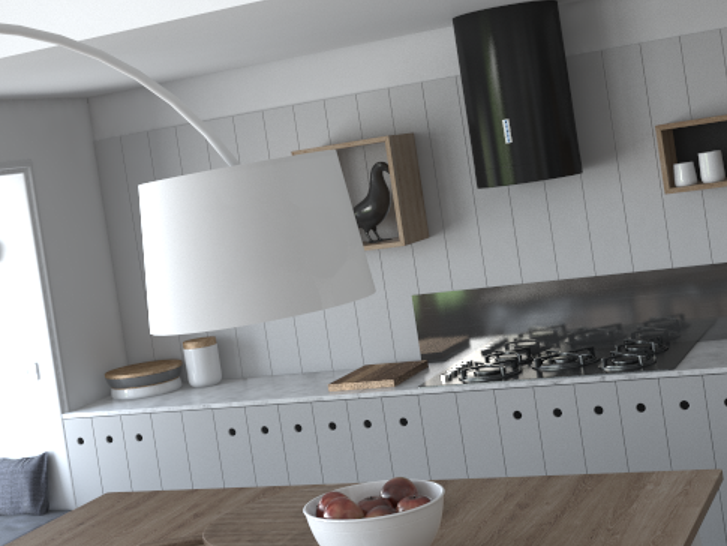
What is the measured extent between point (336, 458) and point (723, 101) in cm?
205

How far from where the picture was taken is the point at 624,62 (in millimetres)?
5254

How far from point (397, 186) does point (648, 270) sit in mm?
1047

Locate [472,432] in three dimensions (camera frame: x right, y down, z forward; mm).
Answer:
(415, 603, 5100)

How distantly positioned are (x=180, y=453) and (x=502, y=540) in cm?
276

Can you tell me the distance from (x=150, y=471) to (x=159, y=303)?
10.9 ft

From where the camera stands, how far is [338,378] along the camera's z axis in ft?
18.7

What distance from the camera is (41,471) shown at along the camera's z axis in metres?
5.86

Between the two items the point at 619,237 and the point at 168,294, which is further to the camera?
the point at 619,237

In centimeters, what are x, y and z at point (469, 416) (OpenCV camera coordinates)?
(40, 54, 510)

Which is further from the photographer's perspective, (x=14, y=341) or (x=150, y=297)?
(x=14, y=341)

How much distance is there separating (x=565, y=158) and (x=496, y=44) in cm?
51

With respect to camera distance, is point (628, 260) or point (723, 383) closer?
point (723, 383)

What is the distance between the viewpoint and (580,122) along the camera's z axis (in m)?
5.35

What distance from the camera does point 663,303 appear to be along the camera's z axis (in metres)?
5.33

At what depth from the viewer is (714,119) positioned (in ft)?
16.1

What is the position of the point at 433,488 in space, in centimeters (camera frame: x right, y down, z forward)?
(16, 48, 303)

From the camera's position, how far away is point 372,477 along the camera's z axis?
17.3ft

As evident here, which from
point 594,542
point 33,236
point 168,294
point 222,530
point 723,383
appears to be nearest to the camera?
point 168,294

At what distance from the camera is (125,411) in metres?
5.70

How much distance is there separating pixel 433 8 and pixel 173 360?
2.30 meters

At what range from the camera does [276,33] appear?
15.4ft

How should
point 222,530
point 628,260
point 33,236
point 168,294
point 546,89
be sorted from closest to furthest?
point 168,294
point 222,530
point 546,89
point 628,260
point 33,236
